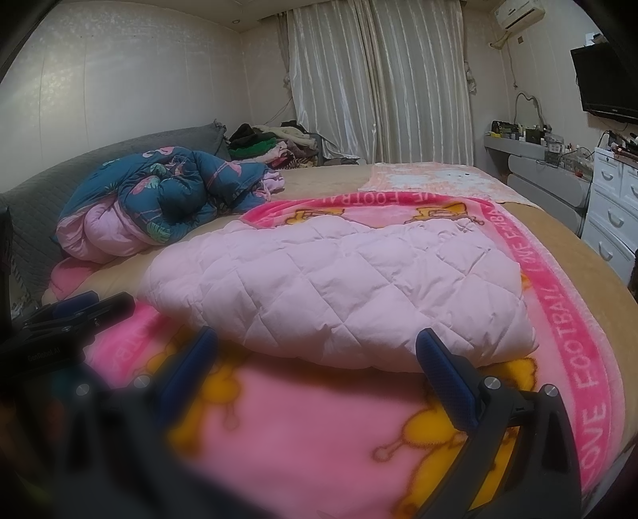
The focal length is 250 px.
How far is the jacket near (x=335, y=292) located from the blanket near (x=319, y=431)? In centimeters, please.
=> 15.4
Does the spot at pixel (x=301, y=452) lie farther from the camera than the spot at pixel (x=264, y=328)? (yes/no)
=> No.
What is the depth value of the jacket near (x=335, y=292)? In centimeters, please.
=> 26.3
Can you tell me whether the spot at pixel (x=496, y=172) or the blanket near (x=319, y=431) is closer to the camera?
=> blanket near (x=319, y=431)
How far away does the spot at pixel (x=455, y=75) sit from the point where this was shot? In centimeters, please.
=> 182.3
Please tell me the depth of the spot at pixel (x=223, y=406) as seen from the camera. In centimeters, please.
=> 24.3
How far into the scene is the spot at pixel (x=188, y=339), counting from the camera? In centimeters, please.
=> 34.5
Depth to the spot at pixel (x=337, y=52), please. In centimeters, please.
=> 206.6
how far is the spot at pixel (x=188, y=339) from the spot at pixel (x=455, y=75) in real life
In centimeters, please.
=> 321.7
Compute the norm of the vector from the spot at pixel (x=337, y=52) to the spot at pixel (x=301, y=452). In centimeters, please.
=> 325.5
